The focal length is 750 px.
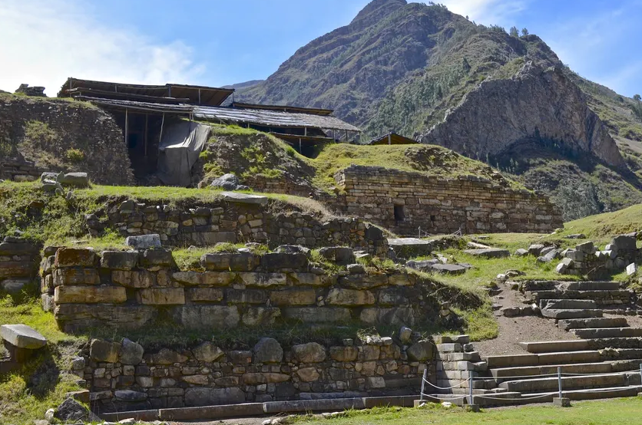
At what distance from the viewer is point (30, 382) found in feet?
36.0

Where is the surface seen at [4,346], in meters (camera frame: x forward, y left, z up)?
(11.69, 4.94, -2.09)

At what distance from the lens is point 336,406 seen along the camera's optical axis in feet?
39.0

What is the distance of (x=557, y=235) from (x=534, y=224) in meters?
7.94

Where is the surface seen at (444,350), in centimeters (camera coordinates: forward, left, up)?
(1355, -224, -252)

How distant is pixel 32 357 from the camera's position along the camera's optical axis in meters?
11.3

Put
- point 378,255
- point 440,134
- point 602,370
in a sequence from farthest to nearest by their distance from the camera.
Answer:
point 440,134
point 378,255
point 602,370

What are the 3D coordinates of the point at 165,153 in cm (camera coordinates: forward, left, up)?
(2960, 617, 236)

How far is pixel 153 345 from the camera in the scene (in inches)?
471

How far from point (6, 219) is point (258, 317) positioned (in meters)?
5.88

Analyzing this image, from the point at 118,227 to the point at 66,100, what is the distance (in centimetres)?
1450

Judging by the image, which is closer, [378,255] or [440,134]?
[378,255]

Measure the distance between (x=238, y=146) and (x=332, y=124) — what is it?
9.99m

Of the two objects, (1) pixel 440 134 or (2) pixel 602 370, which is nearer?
(2) pixel 602 370

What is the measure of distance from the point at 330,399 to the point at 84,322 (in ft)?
13.5

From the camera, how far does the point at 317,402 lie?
11.8m

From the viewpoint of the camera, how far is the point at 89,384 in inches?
441

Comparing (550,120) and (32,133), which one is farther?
(550,120)

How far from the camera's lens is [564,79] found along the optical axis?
248 feet

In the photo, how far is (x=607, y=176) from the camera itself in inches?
2667

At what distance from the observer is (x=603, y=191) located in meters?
63.7

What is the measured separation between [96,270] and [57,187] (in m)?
4.37

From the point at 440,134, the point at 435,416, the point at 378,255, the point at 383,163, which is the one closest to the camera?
the point at 435,416
